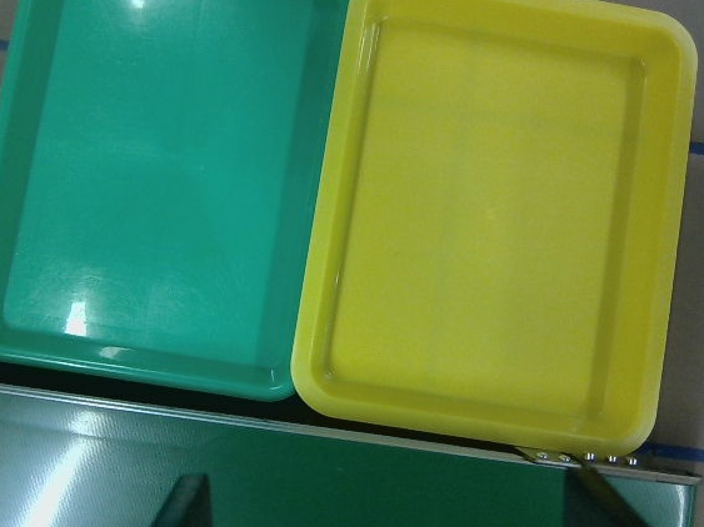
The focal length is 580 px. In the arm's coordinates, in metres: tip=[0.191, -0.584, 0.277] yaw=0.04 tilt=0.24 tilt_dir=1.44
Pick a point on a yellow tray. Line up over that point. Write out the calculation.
Yellow tray: at (485, 299)
Where the gripper would land: (346, 402)
Error right in the image: about 0.109 m
Error up in the image: about 0.072 m
Image right, in the arm's axes = (cos(yaw), sin(yaw)) = (cos(0.04), sin(0.04)) = (0.999, 0.040)
Image up, in the arm's axes = (-sin(yaw), cos(yaw)) = (-0.040, 0.999)
Move = error right * image right + error up * image up = 0.109 * (0.999, 0.040) + 0.072 * (-0.040, 0.999) = (0.106, 0.076) m
New position = tip + move = (0.191, -0.584) + (0.106, 0.076) = (0.297, -0.508) m
Distance to move = sqrt(0.106^2 + 0.076^2) = 0.130 m
Already lined up (within 0.02 m)? 0.130 >= 0.02, so no
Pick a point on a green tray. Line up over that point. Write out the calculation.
Green tray: at (139, 252)
Where the gripper would land: (346, 402)
Error right in the image: about -0.151 m
Error up in the image: about 0.113 m
Image right, in the arm's axes = (cos(yaw), sin(yaw)) = (cos(0.04), sin(0.04)) = (0.999, 0.040)
Image up, in the arm's axes = (-sin(yaw), cos(yaw)) = (-0.040, 0.999)
Move = error right * image right + error up * image up = -0.151 * (0.999, 0.040) + 0.113 * (-0.040, 0.999) = (-0.155, 0.107) m
New position = tip + move = (0.191, -0.584) + (-0.155, 0.107) = (0.036, -0.477) m
Distance to move = sqrt((-0.155)^2 + 0.107^2) = 0.188 m
Already lined up (within 0.02 m)? 0.188 >= 0.02, so no
